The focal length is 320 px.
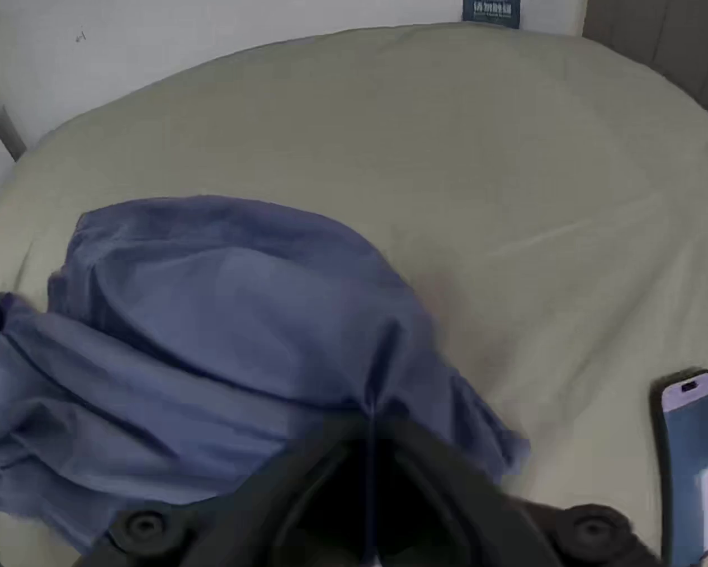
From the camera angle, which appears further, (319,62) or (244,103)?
(319,62)

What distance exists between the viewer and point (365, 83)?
1.343ft

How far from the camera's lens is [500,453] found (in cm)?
14.0

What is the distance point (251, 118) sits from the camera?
39.6 centimetres

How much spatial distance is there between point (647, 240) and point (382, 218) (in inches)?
9.34

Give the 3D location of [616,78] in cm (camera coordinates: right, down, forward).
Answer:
(46.2, -35.9, 35.1)

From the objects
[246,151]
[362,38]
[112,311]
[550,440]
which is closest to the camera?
[550,440]

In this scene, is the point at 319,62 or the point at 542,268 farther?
the point at 319,62

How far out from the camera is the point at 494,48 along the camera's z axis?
0.471 meters

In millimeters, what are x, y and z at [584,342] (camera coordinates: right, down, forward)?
(150, 42, 171)

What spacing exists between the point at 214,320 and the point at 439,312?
5.47 inches

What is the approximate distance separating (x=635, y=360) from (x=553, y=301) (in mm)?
76

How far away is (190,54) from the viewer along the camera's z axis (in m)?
0.717

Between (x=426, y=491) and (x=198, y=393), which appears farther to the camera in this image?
(x=198, y=393)

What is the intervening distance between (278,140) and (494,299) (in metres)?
0.295

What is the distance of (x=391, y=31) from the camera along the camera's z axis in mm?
614

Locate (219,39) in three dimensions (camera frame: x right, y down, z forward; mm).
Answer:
(-411, -698, 695)

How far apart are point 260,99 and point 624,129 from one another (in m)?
0.529

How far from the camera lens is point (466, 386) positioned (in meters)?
0.159

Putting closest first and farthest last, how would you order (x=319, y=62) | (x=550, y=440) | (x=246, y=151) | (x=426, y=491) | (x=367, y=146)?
1. (x=426, y=491)
2. (x=550, y=440)
3. (x=367, y=146)
4. (x=246, y=151)
5. (x=319, y=62)

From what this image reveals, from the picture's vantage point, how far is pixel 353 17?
2.199 ft

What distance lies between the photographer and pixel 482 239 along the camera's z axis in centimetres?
22.7

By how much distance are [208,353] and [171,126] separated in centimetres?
47.3
